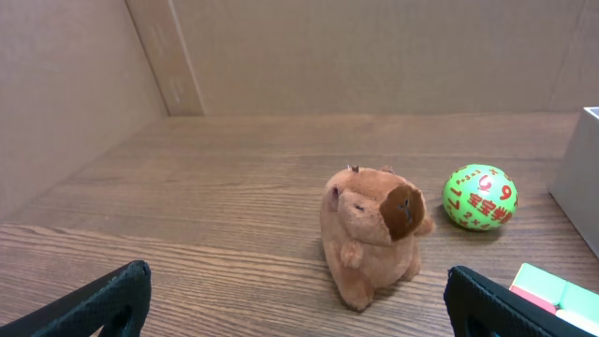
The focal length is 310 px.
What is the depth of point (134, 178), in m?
0.491
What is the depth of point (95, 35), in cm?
55.6
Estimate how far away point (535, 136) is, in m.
0.452
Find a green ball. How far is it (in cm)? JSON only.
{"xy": [479, 190], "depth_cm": 27.8}
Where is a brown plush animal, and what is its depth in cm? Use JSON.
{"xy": [375, 219], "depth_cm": 21.0}
